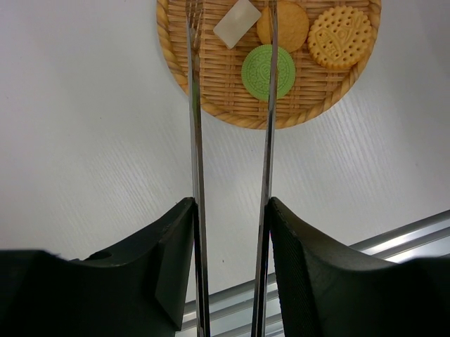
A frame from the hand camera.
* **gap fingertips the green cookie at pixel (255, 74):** 0.126 meters.
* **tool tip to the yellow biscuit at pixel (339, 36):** 0.164 meters.
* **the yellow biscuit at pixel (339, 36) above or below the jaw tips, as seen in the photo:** Above.
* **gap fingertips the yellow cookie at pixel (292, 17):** 0.167 meters.
